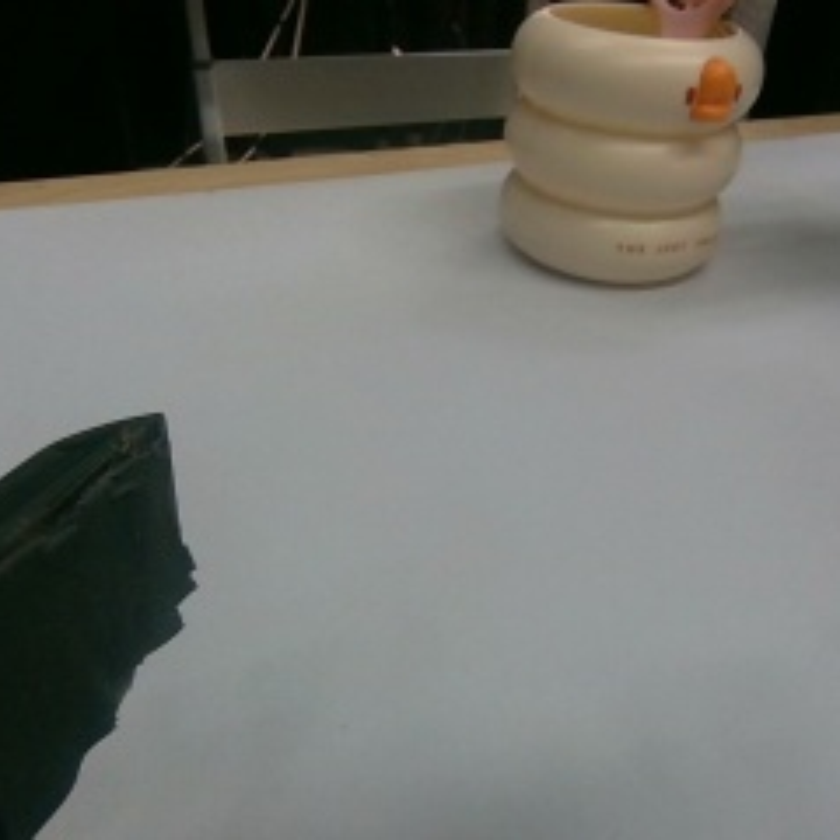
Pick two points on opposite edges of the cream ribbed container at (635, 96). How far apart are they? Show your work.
True size ≈ 9.4 cm
Edges: (510, 119), (731, 170)
Size in the image = √((731 − 510)² + (170 − 119)²) = 227 px
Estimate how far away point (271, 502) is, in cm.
21.4
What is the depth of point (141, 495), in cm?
7.9
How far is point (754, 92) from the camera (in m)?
0.30
